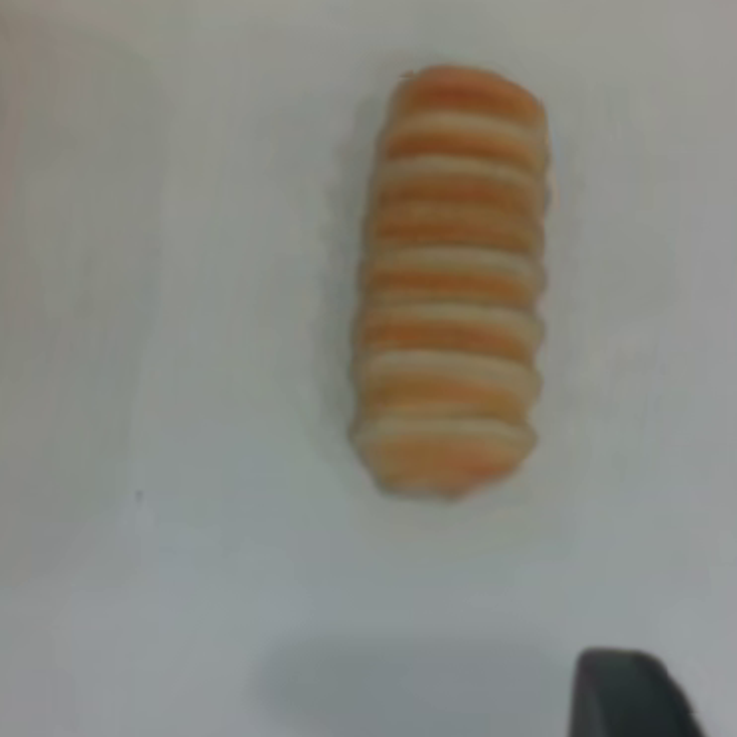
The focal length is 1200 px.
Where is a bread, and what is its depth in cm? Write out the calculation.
Position in the image: (447, 338)
Edges: (441, 495), (458, 68)
Size in the image = √((458 − 441)² + (495 − 68)²) = 427 px
Physical size ≈ 14.4 cm
Depth = focal length × physical size ÷ size in the image = 1200 × 14.4 ÷ 427 = 40.5 cm
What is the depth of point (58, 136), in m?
0.43
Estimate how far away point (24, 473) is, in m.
0.41
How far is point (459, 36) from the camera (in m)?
0.45
